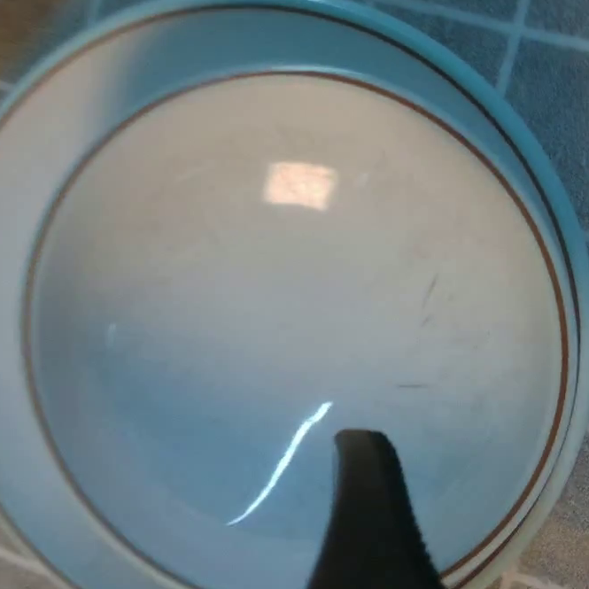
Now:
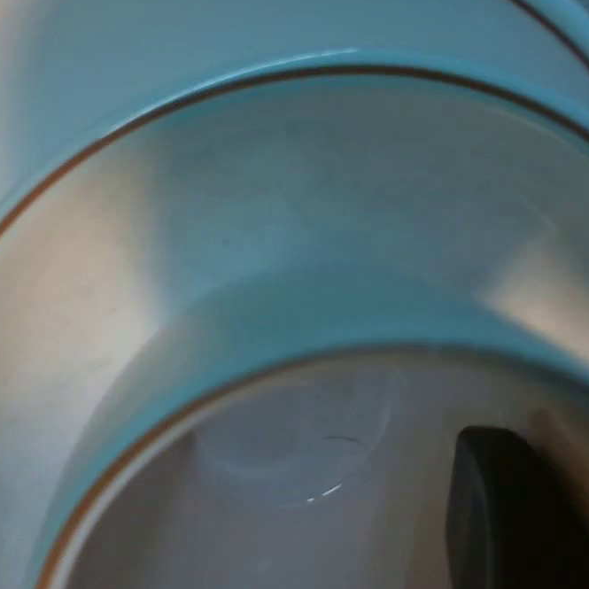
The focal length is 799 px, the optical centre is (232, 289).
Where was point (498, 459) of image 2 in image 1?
on the gripper
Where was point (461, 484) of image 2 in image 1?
on the gripper
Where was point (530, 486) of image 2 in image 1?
on the gripper
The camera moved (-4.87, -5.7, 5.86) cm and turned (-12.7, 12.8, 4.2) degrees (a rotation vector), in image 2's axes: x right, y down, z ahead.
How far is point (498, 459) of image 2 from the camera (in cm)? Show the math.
In image 1: it moves with the camera, so can't triangulate
Estimated depth ≈ 10.4 cm
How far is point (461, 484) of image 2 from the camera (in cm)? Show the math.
In image 1: it moves with the camera, so can't triangulate
Estimated depth ≈ 11.2 cm
